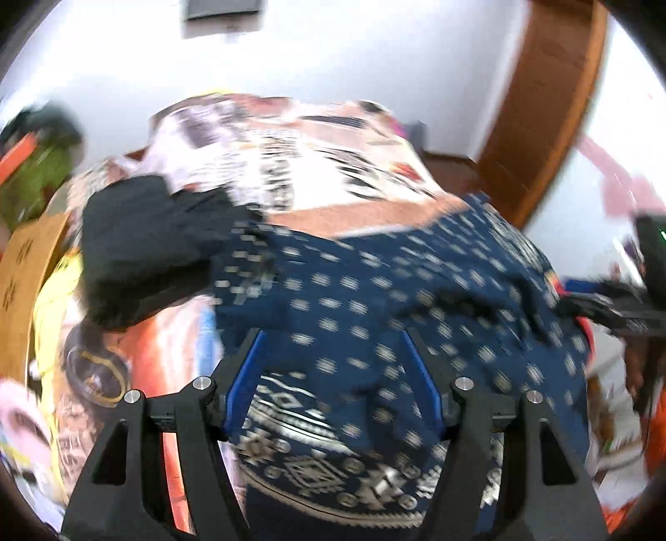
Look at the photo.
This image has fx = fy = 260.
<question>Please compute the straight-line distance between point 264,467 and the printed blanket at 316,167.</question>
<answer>approximately 40.3 centimeters</answer>
